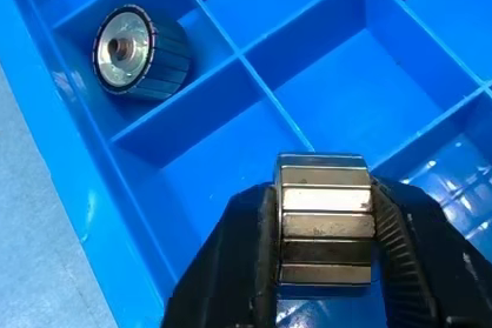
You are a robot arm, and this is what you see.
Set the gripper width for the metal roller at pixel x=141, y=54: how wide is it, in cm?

3.5 centimetres.

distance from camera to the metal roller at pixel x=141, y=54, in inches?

6.3 inches.

